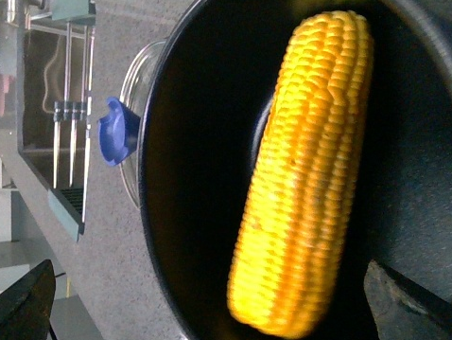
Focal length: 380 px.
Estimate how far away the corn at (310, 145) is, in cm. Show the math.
Physical size ~ 15.5 cm
Endpoints: (270, 334), (339, 12)
Apparent size = sqrt((339 - 270)**2 + (334 - 12)**2) = 329 px
Distance from the camera = focal length * physical size / apparent size = 380 * 15.5 / 329 = 17.9 cm
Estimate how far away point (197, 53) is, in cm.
20.7
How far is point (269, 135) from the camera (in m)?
0.188
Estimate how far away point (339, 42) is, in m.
0.168
